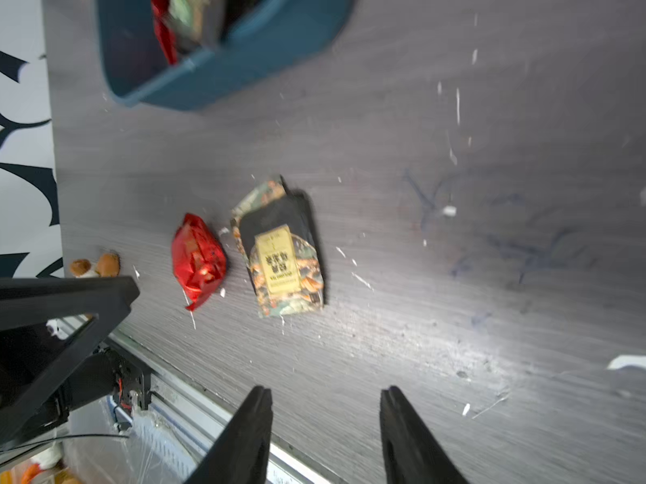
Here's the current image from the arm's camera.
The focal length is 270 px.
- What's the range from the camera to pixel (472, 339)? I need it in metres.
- The z-distance from the camera to pixel (472, 339) is 0.162 m.
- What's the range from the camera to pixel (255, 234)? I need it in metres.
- The z-distance from the camera to pixel (255, 234) is 0.245 m.
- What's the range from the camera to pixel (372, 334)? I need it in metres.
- The z-distance from the camera to pixel (372, 334) is 0.202 m.
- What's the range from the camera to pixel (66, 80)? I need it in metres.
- The z-distance from the camera to pixel (66, 80) is 0.513 m.
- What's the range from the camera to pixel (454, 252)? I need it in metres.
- The z-distance from the camera to pixel (454, 252) is 0.163 m.
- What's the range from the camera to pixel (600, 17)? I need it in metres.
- The z-distance from the camera to pixel (600, 17) is 0.119 m.
